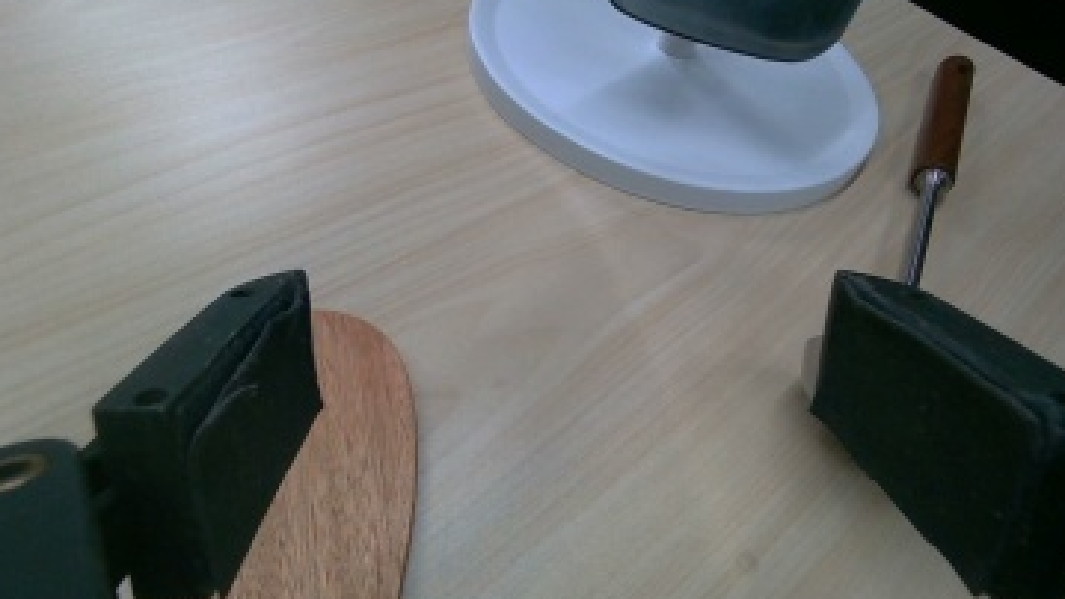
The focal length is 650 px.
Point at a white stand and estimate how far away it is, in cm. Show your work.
Position in the image: (707, 128)
Opposite edges: (471, 12), (856, 169)
Span in the image = √((856 - 471)² + (169 - 12)²) = 416 px
Real span ≈ 19.1 cm
Depth = focal length × real span / span in the image = 650 × 19.1 / 416 = 29.8 cm
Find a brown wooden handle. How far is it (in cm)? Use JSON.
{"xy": [938, 137], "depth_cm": 30.0}
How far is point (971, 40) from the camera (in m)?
0.408
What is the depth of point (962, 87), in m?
0.332
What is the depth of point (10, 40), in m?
0.266
